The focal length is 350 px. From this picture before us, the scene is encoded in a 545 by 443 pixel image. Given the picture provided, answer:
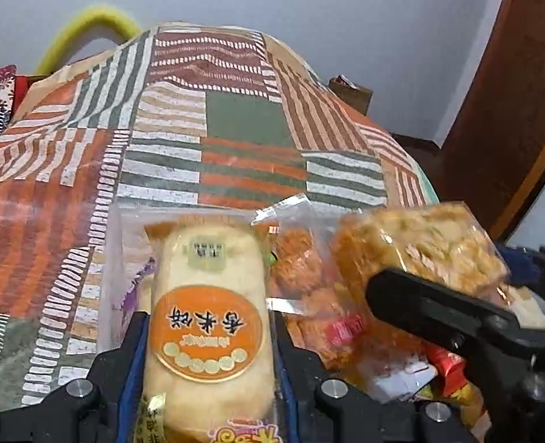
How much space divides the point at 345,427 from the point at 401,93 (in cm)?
216.5

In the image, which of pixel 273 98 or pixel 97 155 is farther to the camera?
pixel 273 98

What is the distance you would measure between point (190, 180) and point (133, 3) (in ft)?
4.015

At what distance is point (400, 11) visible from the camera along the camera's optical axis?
1.531 metres

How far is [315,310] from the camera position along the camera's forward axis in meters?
0.134

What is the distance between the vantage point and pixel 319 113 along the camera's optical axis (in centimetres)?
50.5

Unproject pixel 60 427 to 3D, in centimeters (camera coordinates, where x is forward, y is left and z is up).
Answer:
(5.3, 4.1, -4.3)

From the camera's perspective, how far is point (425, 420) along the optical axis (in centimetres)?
6.7

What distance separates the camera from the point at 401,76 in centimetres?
183.3

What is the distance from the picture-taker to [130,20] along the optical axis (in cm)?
116.2

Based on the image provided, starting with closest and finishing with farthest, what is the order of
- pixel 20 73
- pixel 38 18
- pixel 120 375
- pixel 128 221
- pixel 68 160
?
pixel 120 375, pixel 128 221, pixel 68 160, pixel 38 18, pixel 20 73

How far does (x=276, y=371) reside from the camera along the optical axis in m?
0.089

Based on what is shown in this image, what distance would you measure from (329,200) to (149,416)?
338mm

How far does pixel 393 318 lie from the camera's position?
4.35 inches

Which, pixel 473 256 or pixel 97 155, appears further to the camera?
pixel 97 155

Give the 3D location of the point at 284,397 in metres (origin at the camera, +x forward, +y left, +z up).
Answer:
(0.080, -0.004, -0.043)

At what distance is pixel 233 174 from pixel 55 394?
11.97 inches
